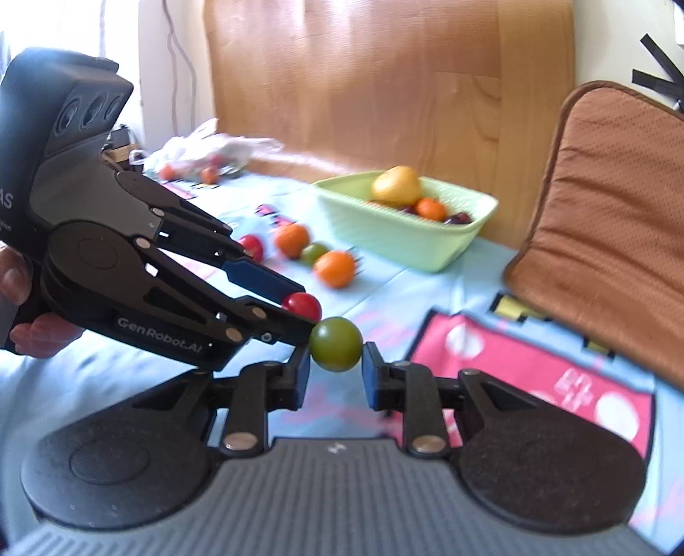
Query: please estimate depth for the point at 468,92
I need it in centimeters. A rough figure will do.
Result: 32cm.
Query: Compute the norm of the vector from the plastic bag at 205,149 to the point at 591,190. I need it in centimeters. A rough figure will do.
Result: 60cm.
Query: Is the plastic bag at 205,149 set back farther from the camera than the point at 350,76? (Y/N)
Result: Y.
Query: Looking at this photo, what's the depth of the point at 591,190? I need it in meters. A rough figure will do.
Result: 0.26m.
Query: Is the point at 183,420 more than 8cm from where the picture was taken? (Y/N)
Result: N.
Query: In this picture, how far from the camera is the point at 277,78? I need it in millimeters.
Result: 511mm.
